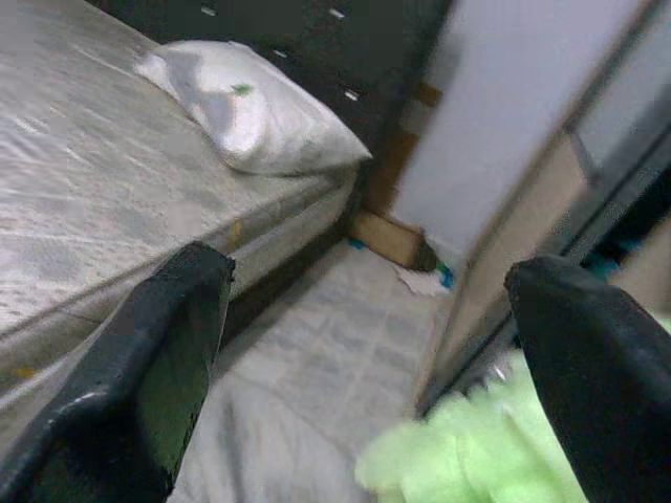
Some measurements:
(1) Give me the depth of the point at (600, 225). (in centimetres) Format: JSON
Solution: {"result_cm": 70.4}
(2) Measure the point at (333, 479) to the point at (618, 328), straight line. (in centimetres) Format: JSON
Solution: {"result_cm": 95.7}
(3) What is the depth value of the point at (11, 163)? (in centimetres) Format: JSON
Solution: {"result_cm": 67.7}
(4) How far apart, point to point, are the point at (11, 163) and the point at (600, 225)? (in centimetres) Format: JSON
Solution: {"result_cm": 96.0}
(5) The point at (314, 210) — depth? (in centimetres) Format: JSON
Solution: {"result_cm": 107.3}
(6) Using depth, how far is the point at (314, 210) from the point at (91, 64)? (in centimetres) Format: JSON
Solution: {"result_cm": 69.1}
